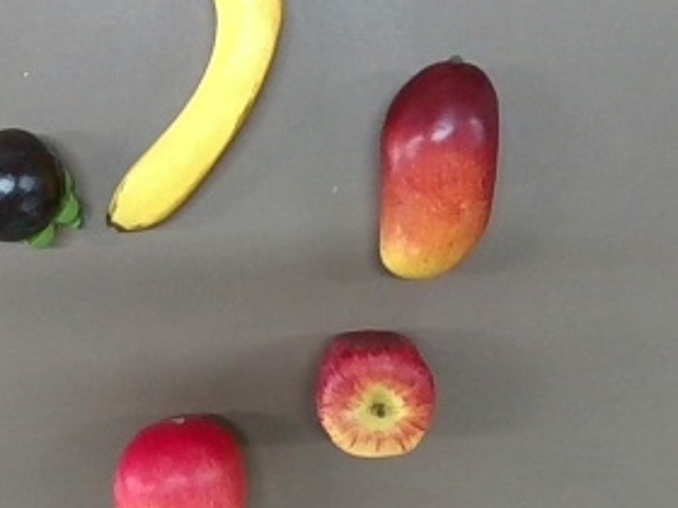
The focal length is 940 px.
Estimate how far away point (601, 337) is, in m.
0.562
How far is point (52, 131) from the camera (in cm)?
55.2
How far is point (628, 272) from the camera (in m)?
0.556
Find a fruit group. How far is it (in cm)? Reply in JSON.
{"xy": [376, 397], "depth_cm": 51.1}
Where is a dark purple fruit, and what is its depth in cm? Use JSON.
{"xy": [15, 194], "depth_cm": 50.3}
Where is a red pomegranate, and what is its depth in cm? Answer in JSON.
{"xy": [182, 482], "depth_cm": 51.4}
